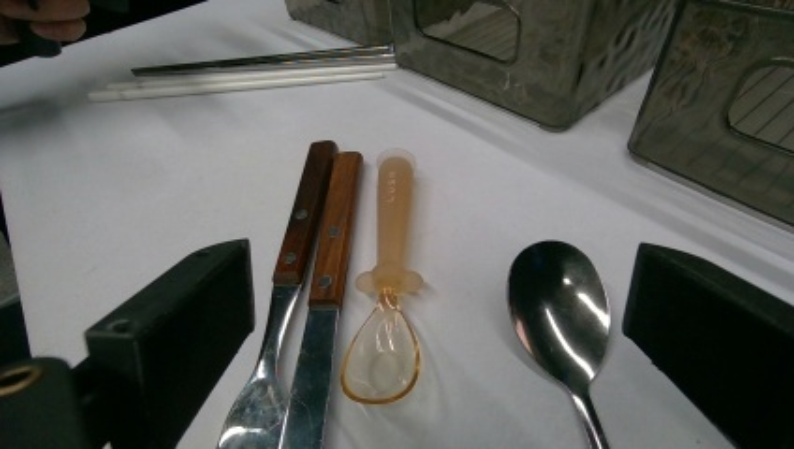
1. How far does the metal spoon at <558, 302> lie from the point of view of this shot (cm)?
14.1 cm
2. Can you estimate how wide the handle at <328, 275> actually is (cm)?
1.4 cm
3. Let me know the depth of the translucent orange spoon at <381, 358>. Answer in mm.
147 mm
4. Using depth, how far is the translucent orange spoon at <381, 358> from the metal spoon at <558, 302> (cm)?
6.6 cm
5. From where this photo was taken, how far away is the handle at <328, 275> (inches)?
6.6 in
